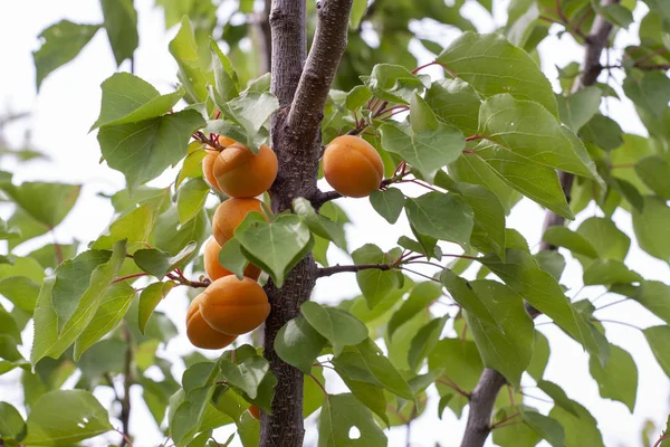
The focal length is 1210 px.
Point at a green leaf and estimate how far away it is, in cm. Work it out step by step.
Position in the image: (529, 133)
Edge pixels: (481, 104), (595, 174)
Size in pixels = √((595 − 481)² + (174 − 104)²) = 134 px
True size ≈ 8.3 cm
Depth = focal length × true size / size in pixels = 1210 × 8.3 / 134 = 74.9 cm
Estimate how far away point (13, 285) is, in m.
1.04
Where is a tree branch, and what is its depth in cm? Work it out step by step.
Position in the image: (351, 268)
Edge pixels: (318, 272), (390, 265)
Size in pixels = √((390 − 318)² + (272 − 265)²) = 72 px
True size ≈ 5.1 cm
Depth = focal length × true size / size in pixels = 1210 × 5.1 / 72 = 85.7 cm
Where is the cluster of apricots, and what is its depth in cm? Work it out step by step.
Position in the image: (227, 288)
Edge pixels: (220, 346), (242, 145)
Size in pixels = √((242 − 220)² + (346 − 145)²) = 202 px
True size ≈ 13.0 cm
Depth = focal length × true size / size in pixels = 1210 × 13.0 / 202 = 77.9 cm
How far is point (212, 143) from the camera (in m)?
0.80
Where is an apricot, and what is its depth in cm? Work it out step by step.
Position in the image: (235, 305)
Edge pixels: (200, 303), (269, 306)
Size in pixels = √((269 − 200)² + (306 − 303)²) = 69 px
True size ≈ 4.4 cm
Depth = focal length × true size / size in pixels = 1210 × 4.4 / 69 = 77.2 cm
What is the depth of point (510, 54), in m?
0.82
